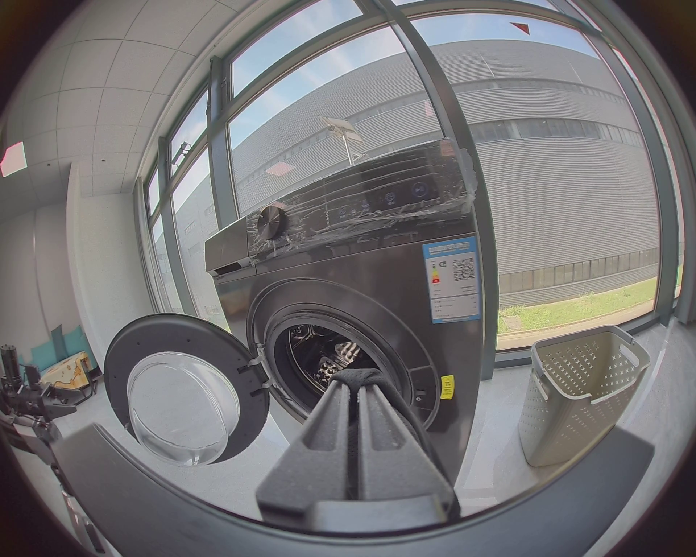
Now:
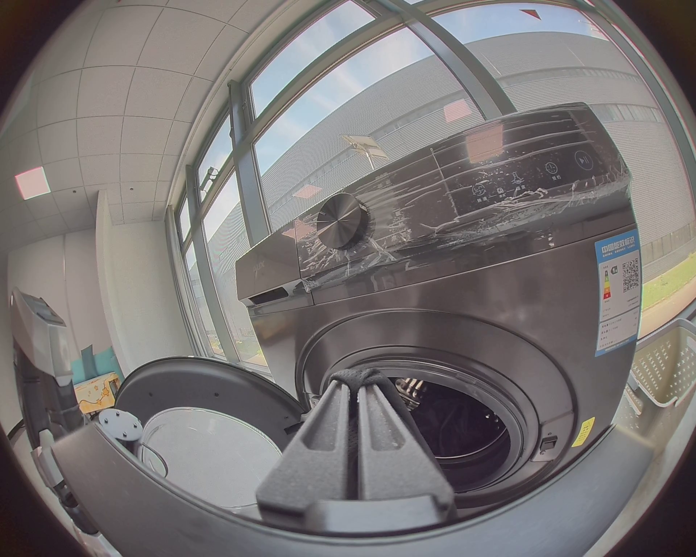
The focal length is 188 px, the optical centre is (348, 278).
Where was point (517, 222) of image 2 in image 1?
[363, 230]
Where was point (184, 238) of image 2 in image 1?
[152, 212]
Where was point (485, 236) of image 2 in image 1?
[344, 238]
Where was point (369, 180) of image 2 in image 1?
[289, 197]
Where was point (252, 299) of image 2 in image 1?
[217, 271]
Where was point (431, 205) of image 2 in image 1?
[317, 218]
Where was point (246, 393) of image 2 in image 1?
[210, 339]
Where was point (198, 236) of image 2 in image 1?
[167, 210]
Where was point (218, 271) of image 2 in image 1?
[185, 245]
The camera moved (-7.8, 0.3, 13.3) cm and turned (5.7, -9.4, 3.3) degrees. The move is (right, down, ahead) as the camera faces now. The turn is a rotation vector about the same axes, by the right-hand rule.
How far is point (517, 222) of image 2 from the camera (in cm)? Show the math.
Match in image 1: (363, 230)
Lens distortion: too large to triangulate
Depth ≈ 11.4 cm
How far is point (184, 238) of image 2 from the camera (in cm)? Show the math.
Match in image 1: (152, 212)
Lens distortion: too large to triangulate
Depth ≈ 276.9 cm
